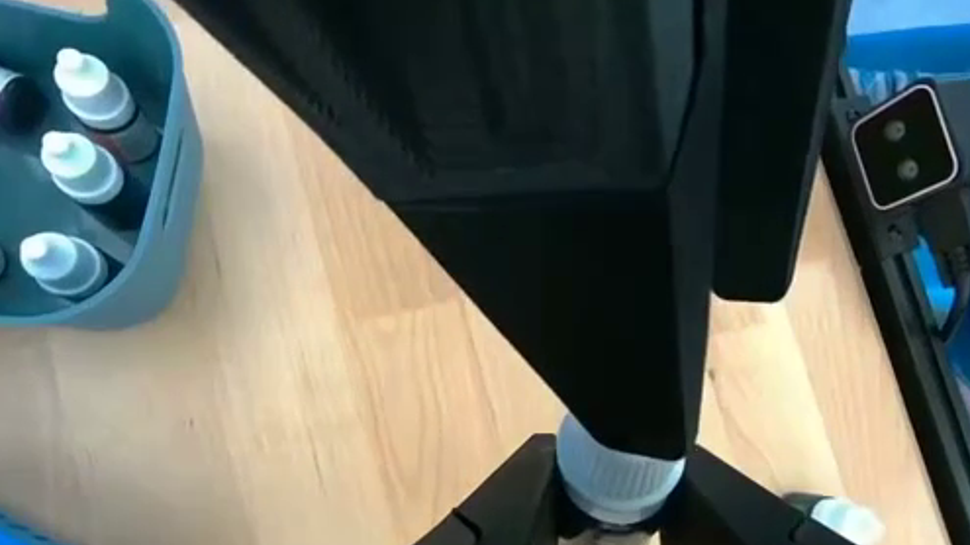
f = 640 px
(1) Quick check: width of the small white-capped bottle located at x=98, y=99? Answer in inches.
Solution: 0.7 in
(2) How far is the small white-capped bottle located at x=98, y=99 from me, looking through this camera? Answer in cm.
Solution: 20.3 cm
